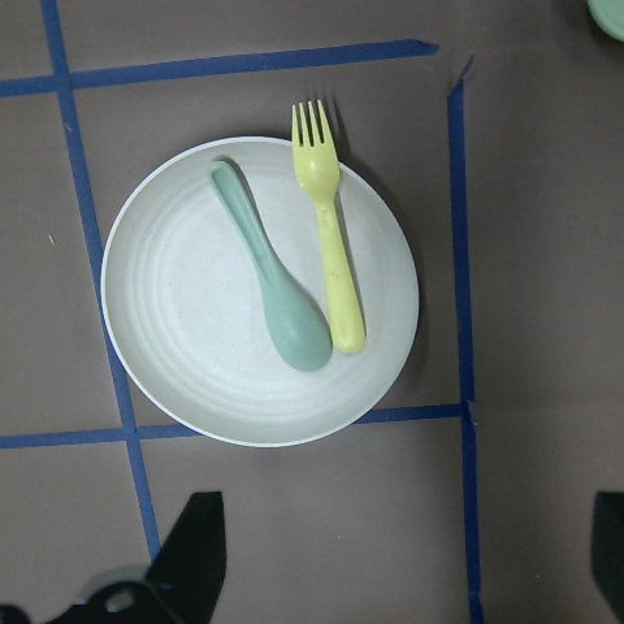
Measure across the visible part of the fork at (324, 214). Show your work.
Physical size ≈ 16.2 cm
Edge pixels: (307, 103), (346, 352)
Apparent size = √((346 - 307)² + (352 - 103)²) = 252 px
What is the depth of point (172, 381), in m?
0.420
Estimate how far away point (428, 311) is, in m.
0.415
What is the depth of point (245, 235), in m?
0.392
